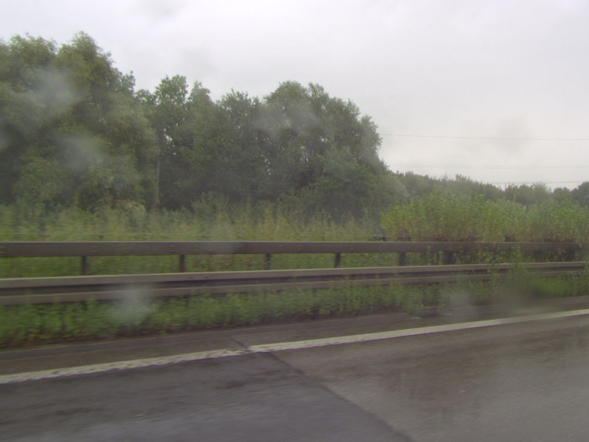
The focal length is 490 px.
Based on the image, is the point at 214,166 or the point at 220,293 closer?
the point at 220,293

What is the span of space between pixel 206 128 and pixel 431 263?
32.5 m

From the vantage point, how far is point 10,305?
229 inches

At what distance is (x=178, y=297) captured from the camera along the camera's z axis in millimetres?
6763

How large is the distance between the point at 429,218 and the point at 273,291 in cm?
391

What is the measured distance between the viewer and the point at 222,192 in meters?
37.7

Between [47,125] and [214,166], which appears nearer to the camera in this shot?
[47,125]

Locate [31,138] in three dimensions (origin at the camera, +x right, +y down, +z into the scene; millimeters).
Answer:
(-16834, -5078, 32051)

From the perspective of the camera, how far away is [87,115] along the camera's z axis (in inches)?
1561

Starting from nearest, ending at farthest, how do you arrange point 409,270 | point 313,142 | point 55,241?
point 55,241 < point 409,270 < point 313,142

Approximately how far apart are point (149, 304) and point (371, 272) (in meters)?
3.49

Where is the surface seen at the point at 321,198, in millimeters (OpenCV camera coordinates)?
(1883, -1489, 33900)

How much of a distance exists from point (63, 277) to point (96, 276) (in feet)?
1.23

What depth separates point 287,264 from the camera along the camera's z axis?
7.54 m

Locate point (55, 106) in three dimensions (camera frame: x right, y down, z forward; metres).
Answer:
(-14.81, -6.80, 30.96)

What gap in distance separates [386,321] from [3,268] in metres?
5.75

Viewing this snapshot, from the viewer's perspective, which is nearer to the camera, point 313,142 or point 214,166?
point 214,166

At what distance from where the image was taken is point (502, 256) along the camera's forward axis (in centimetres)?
1040

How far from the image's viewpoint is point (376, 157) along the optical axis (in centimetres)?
4834

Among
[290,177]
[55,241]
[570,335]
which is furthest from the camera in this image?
[290,177]

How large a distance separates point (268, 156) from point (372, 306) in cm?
3277

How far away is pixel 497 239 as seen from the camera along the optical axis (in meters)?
9.93

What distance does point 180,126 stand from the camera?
48734 mm
